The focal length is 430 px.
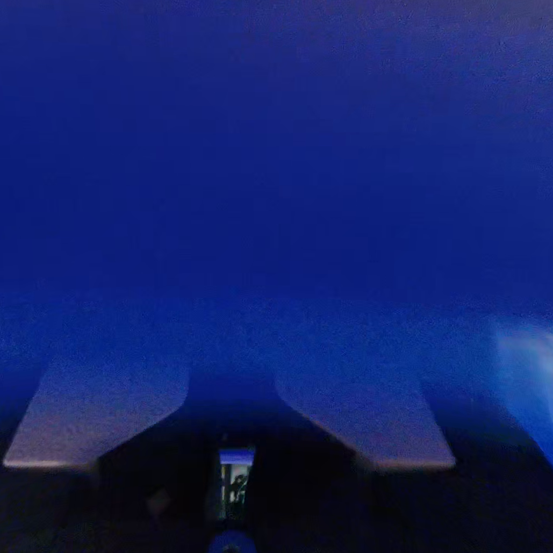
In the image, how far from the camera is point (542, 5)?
8.6 cm

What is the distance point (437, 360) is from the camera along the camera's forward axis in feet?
0.233

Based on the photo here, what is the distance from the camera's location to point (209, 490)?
130 millimetres

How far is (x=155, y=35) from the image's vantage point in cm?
7.1

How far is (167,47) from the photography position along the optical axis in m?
0.071

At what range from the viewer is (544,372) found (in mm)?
72

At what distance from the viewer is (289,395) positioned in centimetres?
7.2

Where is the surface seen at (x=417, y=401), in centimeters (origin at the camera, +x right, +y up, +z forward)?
(2.2, -2.1, 7.5)

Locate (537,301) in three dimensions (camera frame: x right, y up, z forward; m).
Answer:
(0.039, -0.004, 0.071)

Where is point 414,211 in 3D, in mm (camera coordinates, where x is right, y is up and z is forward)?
(22, 10, 72)

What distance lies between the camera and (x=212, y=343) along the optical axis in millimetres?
69

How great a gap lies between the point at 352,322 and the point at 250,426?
0.038 m

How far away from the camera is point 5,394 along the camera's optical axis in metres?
0.069
